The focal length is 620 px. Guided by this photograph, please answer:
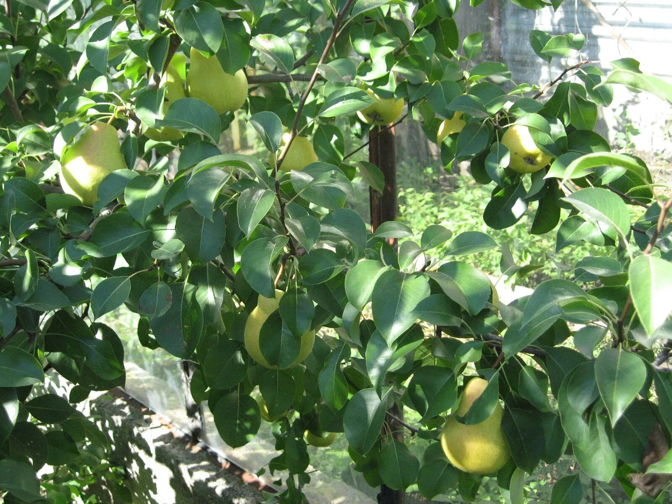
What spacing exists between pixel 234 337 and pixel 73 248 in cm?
26

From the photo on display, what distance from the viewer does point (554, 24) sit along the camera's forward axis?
1189mm

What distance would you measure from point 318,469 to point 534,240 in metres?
0.93

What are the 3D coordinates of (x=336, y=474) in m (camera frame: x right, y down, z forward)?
(0.00, 0.63, 1.73)

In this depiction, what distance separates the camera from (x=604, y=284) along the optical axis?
0.62m

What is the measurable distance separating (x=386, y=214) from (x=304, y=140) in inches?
18.4

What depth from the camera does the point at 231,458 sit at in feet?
6.54

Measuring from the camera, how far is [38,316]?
772mm

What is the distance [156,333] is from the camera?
760 mm

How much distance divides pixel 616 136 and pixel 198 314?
0.85 meters

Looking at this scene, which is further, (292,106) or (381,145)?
(381,145)

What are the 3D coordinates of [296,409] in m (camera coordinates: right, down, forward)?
(-0.07, 0.29, 1.14)

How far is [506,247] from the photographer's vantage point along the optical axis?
0.80 metres

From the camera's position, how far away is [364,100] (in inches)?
27.1

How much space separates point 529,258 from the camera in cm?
128

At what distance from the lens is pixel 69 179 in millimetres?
869

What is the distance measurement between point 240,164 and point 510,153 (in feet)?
1.51

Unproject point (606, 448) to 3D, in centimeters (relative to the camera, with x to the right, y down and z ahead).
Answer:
(24, 17, 54)

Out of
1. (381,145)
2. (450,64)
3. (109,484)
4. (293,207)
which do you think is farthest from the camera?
(109,484)

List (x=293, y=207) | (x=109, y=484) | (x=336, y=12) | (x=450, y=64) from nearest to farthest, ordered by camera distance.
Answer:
(x=293, y=207), (x=336, y=12), (x=450, y=64), (x=109, y=484)

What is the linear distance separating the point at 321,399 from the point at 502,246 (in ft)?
1.54

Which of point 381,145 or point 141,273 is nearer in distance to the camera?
point 141,273

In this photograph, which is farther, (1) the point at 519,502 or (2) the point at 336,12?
(2) the point at 336,12
